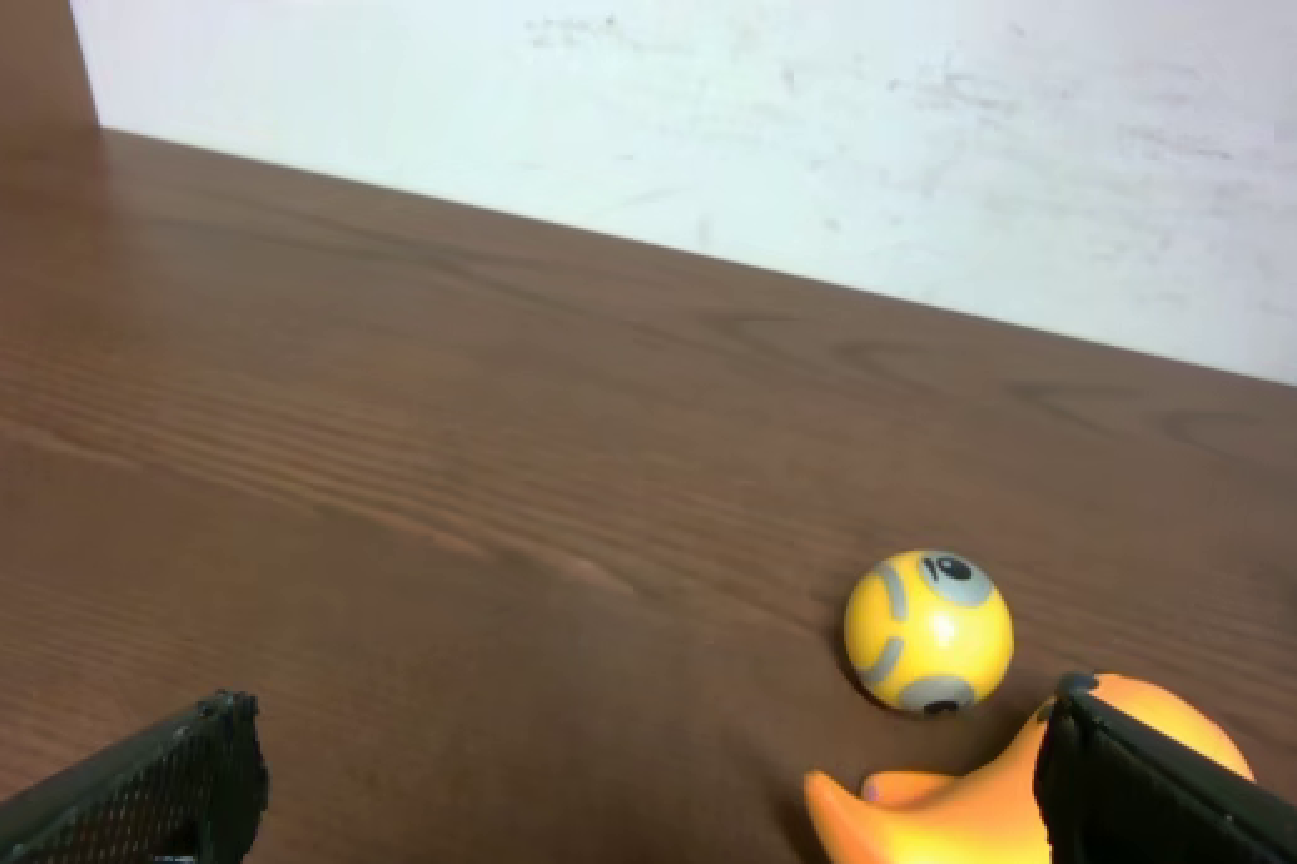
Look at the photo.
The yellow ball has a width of 5.6 cm.
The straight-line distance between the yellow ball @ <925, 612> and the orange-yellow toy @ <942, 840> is 8.6 cm.
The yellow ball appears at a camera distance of 27.3 cm.
